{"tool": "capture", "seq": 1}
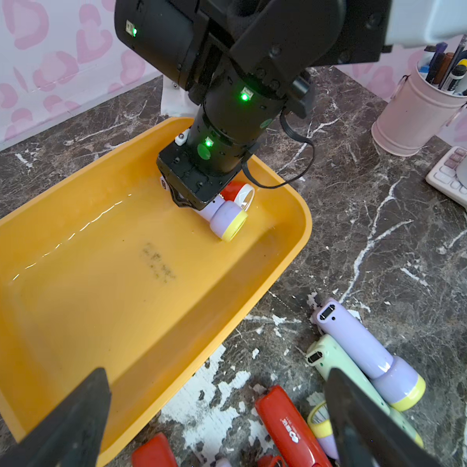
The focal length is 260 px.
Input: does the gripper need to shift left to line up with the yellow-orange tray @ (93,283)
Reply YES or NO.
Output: YES.
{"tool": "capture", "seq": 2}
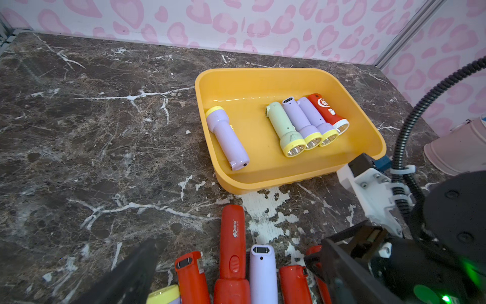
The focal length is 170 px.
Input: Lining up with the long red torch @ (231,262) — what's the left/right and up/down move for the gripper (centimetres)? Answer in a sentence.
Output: Depth aside, aligning with the long red torch @ (231,262) needs a move of 0.8 centimeters to the left and 12.7 centimeters down.
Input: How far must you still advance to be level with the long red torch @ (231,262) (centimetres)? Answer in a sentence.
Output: Projected onto the approach axis, the distance from the fingertips to the long red torch @ (231,262) comes to 6.9 centimeters.
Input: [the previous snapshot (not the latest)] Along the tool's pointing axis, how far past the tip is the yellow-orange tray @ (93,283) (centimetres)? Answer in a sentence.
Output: The approach-axis offset between the TCP and the yellow-orange tray @ (93,283) is 20.4 centimeters.
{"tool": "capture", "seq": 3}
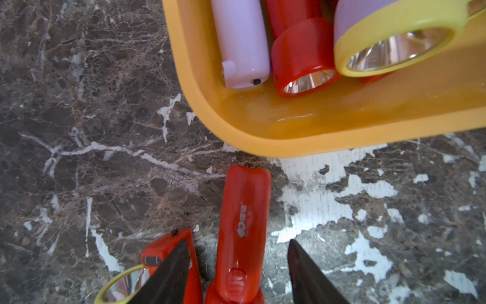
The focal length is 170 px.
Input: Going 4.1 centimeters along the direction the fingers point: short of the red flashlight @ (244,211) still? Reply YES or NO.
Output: NO.
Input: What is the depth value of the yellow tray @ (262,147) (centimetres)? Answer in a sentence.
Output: The picture puts the yellow tray @ (262,147) at a depth of 8.0 centimeters.
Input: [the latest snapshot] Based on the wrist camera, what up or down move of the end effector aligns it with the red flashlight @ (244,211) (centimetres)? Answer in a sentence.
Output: On the wrist cam picture, the red flashlight @ (244,211) is away from where the fingers aim, vertically, by 0.3 centimeters up.
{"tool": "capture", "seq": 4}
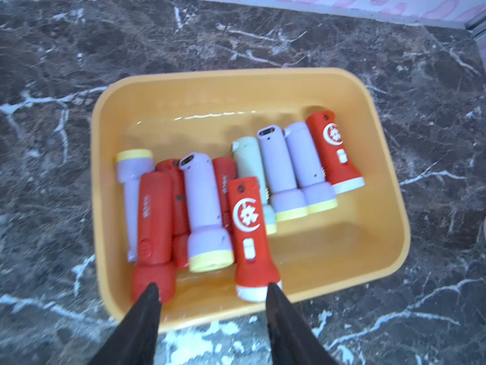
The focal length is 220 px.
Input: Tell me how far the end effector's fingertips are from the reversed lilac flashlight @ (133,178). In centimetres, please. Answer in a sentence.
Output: Distance from the claw tips to the reversed lilac flashlight @ (133,178) is estimated at 19.0 centimeters.
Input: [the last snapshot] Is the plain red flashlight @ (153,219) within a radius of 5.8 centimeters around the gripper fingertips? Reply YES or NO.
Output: NO.
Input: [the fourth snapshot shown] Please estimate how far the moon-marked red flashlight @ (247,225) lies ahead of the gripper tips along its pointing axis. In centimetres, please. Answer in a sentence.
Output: The axial distance from the jaws to the moon-marked red flashlight @ (247,225) is 12.0 centimeters.
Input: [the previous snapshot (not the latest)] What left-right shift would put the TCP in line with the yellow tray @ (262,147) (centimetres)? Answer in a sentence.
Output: The lateral offset of the yellow tray @ (262,147) from the gripper fingertips is 1.2 centimeters to the right.
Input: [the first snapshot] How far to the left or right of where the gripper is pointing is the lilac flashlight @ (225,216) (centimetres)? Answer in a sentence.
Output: Seen from the wrist camera, the lilac flashlight @ (225,216) is offset from the fingertips by 1.0 centimeters to the right.
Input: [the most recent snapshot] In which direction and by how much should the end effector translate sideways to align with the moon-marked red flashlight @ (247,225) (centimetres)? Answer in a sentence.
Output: Taken left-right from the claw, the moon-marked red flashlight @ (247,225) is located 3.7 centimeters to the right.
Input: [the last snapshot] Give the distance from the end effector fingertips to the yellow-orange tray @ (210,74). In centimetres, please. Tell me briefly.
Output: The yellow-orange tray @ (210,74) sits 22.8 centimeters from the gripper's fingertips.
